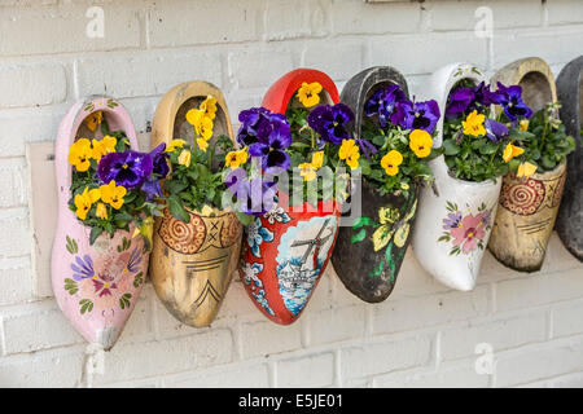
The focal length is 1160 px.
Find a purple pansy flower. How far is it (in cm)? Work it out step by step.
Location: (125, 168)
Edge pixels: (97, 170), (153, 167)
Size in pixels = √((153 - 97)² + (170 - 167)²) = 56 px
Actual size ≈ 6.2 cm
Depth = focal length · actual size / size in pixels = 1160 · 6.2 / 56 = 128.4 cm
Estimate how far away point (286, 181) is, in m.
1.349
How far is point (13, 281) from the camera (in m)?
1.404
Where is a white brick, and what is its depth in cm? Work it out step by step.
Location: (145, 73)
Edge pixels: (78, 78), (219, 66)
Size in pixels = √((219 - 78)² + (78 - 66)²) = 142 px
Actual size ≈ 17.4 cm
Depth = focal length · actual size / size in pixels = 1160 · 17.4 / 142 = 142.1 cm
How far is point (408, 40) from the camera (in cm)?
157.0
